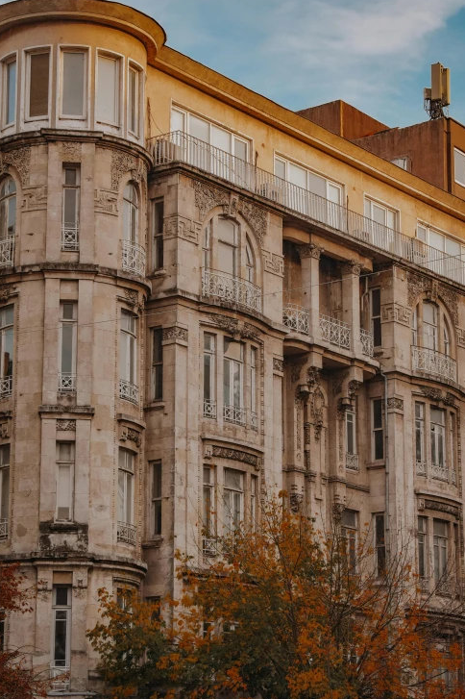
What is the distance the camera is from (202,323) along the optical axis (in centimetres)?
5441

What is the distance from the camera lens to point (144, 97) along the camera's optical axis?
55101 millimetres

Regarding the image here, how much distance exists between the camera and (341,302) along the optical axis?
205 feet

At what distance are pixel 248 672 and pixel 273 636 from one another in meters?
1.24

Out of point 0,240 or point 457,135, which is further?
point 457,135

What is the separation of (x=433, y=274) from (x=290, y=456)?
36.5 ft

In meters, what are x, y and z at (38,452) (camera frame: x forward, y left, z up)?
(49.81, 5.75, -3.05)

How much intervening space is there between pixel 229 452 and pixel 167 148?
33.8ft

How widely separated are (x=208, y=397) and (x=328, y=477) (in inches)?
320

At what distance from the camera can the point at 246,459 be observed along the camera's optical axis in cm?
5479

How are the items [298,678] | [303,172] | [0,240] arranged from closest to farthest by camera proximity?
[298,678] → [0,240] → [303,172]

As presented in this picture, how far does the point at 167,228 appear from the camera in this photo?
179ft

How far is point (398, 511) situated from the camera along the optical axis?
6110 centimetres

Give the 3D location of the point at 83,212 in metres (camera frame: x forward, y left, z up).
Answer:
(52.00, 4.63, 4.26)

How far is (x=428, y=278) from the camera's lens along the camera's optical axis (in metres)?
65.7

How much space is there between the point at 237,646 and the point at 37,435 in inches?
358

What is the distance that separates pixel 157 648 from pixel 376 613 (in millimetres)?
6373

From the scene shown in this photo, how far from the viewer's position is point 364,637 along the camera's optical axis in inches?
1829

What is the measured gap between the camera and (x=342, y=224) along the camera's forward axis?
6328 cm

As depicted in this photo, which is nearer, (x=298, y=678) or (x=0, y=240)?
(x=298, y=678)

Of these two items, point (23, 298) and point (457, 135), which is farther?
point (457, 135)

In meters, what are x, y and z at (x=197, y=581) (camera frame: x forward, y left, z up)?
(47.62, 1.00, -6.57)

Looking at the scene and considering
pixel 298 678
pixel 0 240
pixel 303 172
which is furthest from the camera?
pixel 303 172
